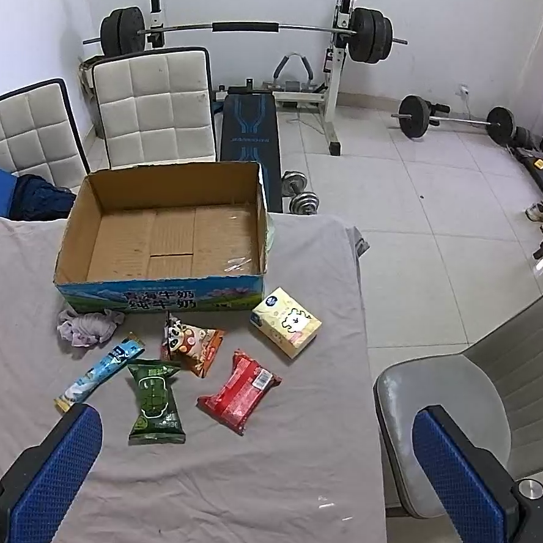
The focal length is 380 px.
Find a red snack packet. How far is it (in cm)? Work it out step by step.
Pixel: (243, 391)
Endpoints: (217, 419), (259, 364)
Span in pixels = √((259 - 217)² + (419 - 364)²) = 69 px
Real span ≈ 10.0 cm
Depth = focal length · real span / span in pixels = 380 · 10.0 / 69 = 55.1 cm
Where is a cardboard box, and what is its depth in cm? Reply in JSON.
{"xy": [175, 236], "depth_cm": 69.8}
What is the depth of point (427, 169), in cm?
200.5
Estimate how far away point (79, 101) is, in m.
1.831
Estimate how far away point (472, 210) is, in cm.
184.7
